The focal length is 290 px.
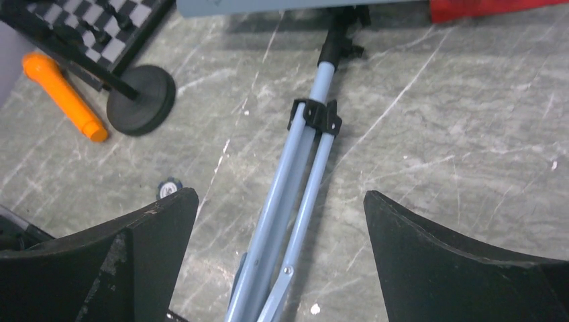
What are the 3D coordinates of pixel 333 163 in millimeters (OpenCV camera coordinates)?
(49, 4, 329)

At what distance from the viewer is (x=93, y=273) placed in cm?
7.3

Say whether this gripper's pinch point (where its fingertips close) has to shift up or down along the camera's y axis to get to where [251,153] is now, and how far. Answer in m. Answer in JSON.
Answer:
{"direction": "up", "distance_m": 0.027}

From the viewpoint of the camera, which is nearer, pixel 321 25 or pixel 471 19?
pixel 471 19

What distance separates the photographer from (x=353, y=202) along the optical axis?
31.0 cm

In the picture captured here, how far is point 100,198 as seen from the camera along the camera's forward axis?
0.414 metres

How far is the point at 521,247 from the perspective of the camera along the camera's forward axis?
25.6 centimetres

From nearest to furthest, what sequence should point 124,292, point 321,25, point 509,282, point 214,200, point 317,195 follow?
1. point 509,282
2. point 124,292
3. point 317,195
4. point 214,200
5. point 321,25

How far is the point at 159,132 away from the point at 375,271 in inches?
13.26

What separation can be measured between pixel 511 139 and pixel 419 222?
0.256 meters

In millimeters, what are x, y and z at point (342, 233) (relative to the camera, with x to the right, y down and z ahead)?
(55, 77, 304)

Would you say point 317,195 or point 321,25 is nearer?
point 317,195

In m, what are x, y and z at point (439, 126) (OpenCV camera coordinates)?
(0.159, -0.035, 0.306)

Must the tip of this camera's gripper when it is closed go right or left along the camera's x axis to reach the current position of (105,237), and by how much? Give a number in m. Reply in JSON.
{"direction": "left", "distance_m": 0.048}

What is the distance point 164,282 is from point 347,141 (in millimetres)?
255

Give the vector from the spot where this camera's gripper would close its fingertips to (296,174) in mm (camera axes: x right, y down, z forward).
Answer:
(13, -4, 157)

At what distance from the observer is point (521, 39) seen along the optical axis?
30.7 centimetres

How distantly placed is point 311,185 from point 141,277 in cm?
21.2

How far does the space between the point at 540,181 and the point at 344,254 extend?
0.638 ft

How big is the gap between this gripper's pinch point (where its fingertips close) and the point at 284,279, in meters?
0.152

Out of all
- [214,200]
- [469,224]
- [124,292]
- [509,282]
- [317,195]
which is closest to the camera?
[509,282]

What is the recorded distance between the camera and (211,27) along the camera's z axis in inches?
17.60

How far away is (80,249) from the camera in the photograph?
72 mm

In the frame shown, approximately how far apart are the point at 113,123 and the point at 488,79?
0.486m

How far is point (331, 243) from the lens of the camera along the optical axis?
12.00 inches

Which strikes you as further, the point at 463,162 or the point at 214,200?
the point at 214,200

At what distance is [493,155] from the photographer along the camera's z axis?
28.4cm
